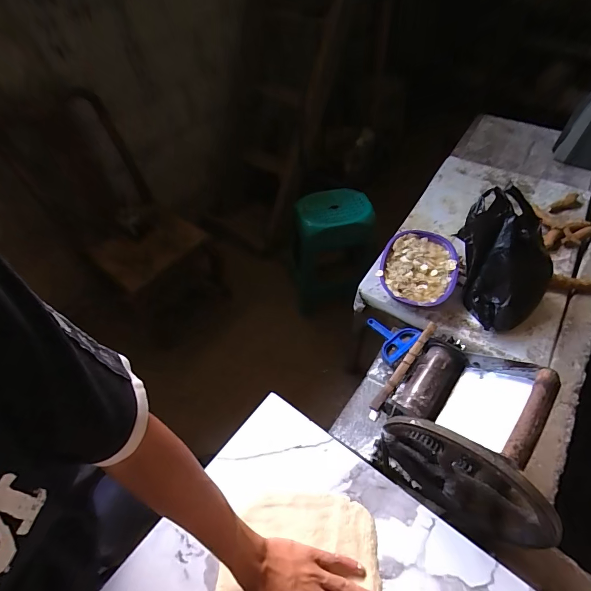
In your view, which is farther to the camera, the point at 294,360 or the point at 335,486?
the point at 294,360

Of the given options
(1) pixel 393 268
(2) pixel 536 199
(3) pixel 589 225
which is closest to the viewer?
(1) pixel 393 268

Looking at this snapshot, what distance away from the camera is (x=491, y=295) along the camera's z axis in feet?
3.164

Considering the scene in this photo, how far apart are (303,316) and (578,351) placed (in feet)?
3.763

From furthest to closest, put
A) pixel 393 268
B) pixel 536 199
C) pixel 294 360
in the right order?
pixel 294 360
pixel 536 199
pixel 393 268

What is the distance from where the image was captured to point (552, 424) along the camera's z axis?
2.641 ft

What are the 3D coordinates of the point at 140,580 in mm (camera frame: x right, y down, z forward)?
(-213, 393, 482)

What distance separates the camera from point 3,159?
1237mm

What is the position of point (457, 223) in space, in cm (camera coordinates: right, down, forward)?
(61.9, -27.3, 133.4)

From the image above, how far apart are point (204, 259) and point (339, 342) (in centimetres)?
77.1

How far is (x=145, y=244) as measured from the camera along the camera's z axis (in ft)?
5.065

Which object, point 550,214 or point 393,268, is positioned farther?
point 550,214

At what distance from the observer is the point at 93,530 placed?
476 mm

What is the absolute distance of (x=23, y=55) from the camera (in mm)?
1153

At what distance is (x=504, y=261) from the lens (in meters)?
0.934

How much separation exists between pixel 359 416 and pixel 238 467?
36.8 cm

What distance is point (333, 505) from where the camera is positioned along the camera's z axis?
527 mm

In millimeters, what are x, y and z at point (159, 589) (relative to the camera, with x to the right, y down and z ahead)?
(-184, 399, 476)

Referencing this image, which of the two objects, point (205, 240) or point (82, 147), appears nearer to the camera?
point (82, 147)

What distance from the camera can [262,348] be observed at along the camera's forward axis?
1.912 meters

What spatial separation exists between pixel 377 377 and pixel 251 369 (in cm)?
110.3

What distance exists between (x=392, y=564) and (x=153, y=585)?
1.080 ft

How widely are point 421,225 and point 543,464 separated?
2.769 feet
